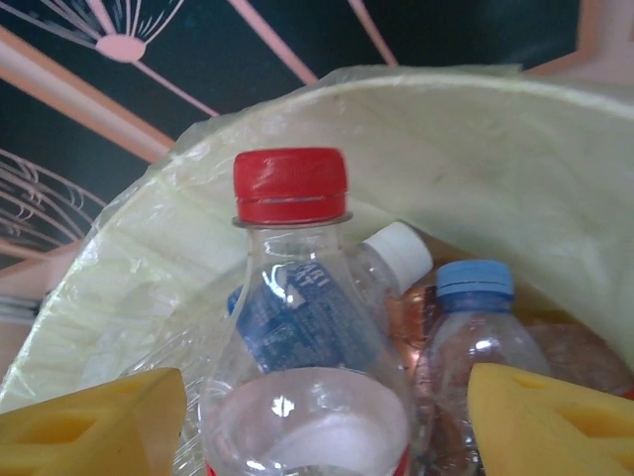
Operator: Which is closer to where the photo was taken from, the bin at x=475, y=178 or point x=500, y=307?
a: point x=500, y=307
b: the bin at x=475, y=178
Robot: b
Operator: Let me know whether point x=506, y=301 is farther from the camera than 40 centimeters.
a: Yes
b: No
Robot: b
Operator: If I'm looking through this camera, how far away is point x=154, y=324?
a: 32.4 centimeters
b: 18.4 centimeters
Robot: b
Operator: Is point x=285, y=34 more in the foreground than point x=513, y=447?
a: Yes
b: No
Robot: b
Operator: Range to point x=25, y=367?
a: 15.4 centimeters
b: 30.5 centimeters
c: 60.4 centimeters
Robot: a
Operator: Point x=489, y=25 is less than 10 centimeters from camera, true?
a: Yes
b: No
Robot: b
